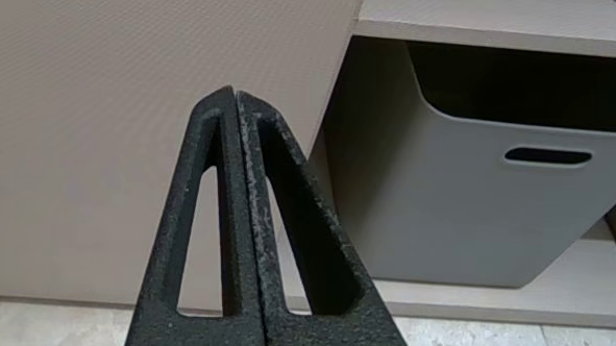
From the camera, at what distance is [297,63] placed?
0.51m

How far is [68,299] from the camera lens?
0.77 metres

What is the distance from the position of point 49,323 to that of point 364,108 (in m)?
0.44

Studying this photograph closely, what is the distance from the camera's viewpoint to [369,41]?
2.380ft

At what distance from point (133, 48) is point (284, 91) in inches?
4.84

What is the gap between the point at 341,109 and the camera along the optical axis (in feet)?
2.73

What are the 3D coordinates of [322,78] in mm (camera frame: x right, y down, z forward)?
(9, -73, 525)

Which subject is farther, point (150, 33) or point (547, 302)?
point (547, 302)

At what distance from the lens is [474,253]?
0.82 m

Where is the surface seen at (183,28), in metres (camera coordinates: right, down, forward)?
(-0.089, -0.103, 0.471)

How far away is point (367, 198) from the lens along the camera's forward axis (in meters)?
0.77

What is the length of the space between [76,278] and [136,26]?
37.8cm

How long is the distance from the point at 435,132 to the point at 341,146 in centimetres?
21.3

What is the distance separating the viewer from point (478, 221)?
0.76m

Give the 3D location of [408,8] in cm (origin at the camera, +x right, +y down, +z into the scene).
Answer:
(7.2, -12.4, 52.4)

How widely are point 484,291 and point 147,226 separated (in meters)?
0.44

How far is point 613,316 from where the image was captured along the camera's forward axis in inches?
36.05

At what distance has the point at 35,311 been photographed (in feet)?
2.54

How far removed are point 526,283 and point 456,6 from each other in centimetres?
45.4
